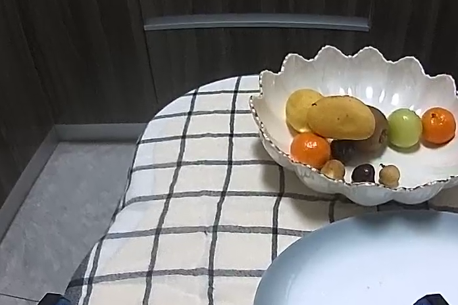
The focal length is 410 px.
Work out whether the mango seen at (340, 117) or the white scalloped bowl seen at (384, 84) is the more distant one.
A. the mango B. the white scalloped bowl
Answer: B
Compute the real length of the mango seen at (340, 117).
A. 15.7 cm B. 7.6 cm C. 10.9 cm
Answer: B
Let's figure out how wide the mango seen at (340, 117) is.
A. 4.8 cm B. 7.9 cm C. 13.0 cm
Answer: A
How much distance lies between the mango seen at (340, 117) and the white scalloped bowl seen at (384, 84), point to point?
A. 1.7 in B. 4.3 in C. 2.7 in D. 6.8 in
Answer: D
